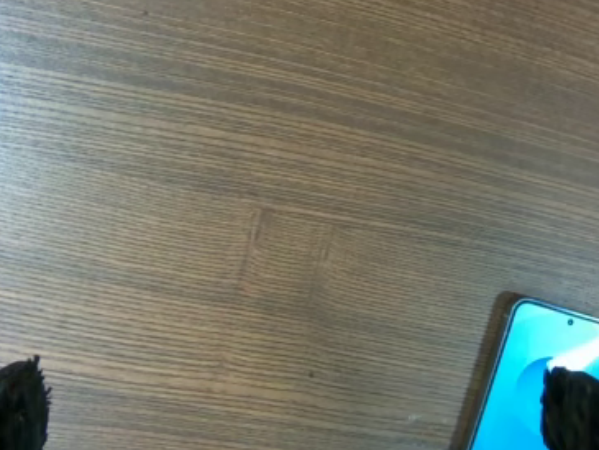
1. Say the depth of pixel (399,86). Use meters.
0.269
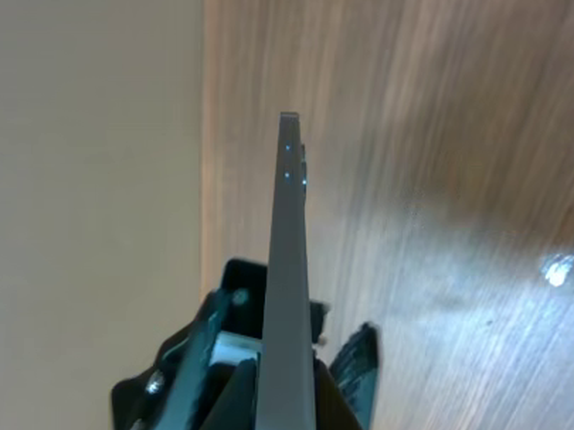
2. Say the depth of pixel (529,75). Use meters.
0.272
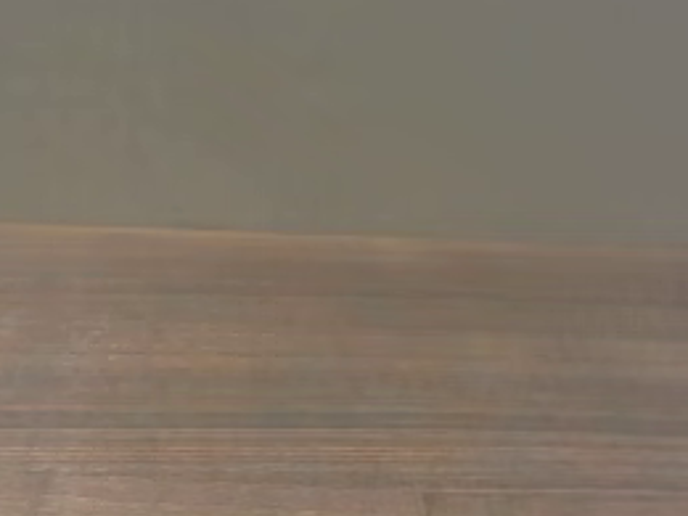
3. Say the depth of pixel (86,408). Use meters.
0.412
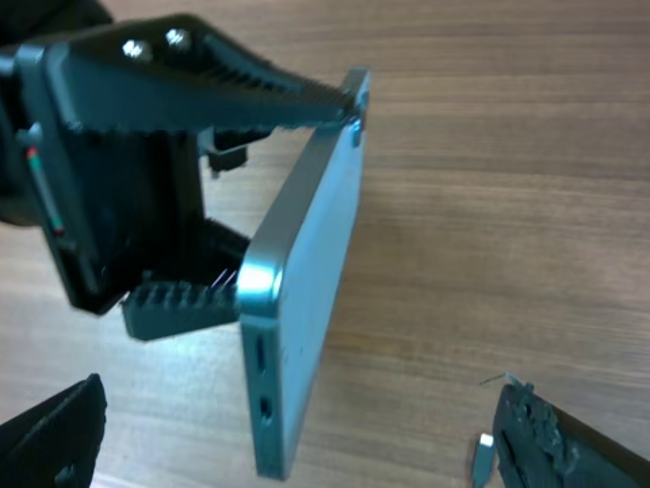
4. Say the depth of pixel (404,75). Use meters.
0.411
